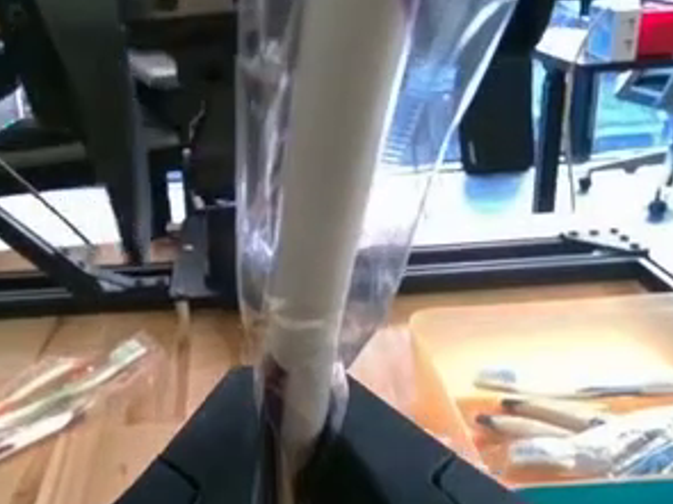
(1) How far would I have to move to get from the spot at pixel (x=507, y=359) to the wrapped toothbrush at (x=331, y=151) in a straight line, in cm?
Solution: 49.1 centimetres or so.
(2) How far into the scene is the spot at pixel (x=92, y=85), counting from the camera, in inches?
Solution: It's roughly 6.1 inches from the lens.
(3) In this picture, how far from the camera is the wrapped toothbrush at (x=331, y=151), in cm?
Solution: Approximately 7.1 centimetres.
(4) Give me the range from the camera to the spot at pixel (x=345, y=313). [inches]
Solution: 3.2 inches.
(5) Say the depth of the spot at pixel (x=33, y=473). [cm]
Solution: Approximately 45.1 centimetres.
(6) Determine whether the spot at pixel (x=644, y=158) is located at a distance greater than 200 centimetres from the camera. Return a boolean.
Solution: True
